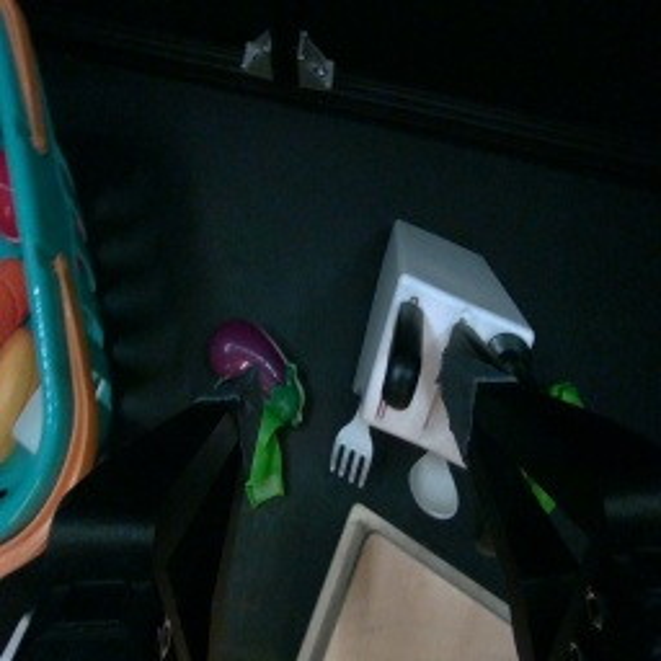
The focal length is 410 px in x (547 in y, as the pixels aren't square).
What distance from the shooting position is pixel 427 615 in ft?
1.00

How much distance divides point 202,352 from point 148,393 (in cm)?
5.1

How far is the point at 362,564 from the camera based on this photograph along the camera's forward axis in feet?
1.02

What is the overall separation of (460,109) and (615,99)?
0.400ft

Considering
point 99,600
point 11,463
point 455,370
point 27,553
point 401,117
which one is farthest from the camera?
point 401,117

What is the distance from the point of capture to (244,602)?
1.013 feet

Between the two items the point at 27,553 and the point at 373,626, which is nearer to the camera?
the point at 27,553

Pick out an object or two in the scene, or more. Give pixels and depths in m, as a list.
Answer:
- cleaver (404, 357): 0.162 m
- blue basket (52, 313): 0.205 m

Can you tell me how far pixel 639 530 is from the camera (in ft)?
0.23

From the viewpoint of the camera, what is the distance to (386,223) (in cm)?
36.0

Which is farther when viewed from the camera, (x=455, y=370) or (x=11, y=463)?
(x=11, y=463)

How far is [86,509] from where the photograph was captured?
0.237 ft

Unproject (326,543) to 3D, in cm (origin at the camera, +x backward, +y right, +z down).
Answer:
(-31.6, -0.5, 12.6)

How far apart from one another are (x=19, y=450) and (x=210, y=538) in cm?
27.8

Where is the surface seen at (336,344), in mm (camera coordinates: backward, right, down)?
(-342, 4, 10)

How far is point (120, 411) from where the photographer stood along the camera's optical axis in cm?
33.1

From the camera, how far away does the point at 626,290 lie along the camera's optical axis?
1.153 ft

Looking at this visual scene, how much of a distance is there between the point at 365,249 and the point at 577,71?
7.70 inches
